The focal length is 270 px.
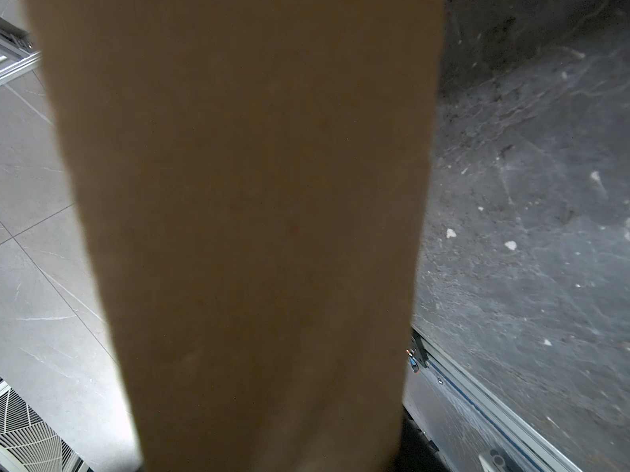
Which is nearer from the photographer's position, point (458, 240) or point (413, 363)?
point (458, 240)

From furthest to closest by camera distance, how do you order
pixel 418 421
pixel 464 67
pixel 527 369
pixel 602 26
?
pixel 418 421 > pixel 527 369 > pixel 464 67 > pixel 602 26

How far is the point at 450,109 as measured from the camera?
0.166 metres

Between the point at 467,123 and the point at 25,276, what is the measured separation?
36.73 inches

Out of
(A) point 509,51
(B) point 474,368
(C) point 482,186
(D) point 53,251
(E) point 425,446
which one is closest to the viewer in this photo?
(E) point 425,446

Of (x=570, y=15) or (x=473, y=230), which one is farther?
(x=473, y=230)

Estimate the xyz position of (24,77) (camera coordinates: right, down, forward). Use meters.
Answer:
(-0.640, -0.329, 0.542)

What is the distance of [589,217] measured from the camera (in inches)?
5.12

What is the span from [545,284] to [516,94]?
0.349ft

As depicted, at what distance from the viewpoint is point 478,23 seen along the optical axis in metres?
0.129

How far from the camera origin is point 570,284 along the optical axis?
0.155m

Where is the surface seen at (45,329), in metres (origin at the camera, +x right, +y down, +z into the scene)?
(-0.700, 0.227, 0.641)

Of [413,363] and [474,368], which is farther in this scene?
[413,363]

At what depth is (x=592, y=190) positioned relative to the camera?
12.4cm

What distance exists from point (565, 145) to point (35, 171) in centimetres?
89.3

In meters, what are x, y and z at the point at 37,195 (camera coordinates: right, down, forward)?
(-0.659, -0.091, 0.587)

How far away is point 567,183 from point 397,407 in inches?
5.14

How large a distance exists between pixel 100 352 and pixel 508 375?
2.925 feet

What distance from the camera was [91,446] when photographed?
28.66 inches

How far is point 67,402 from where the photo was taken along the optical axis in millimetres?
688

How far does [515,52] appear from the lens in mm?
122

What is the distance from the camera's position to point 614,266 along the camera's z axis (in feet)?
0.433

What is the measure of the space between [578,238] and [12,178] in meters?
0.942
